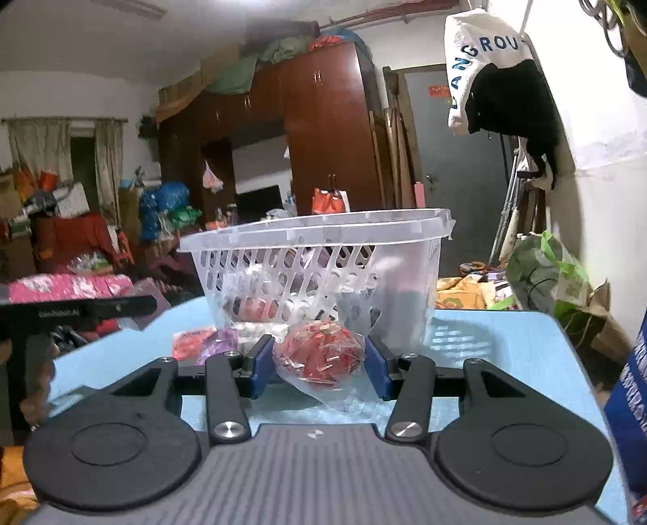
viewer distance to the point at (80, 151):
2.61 m
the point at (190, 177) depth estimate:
3.16 m
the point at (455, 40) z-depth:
0.86 m
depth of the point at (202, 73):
2.76 m
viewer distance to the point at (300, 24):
2.31 m
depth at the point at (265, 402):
0.22 m
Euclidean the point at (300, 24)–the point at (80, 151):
2.96 m
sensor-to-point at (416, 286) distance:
0.23 m
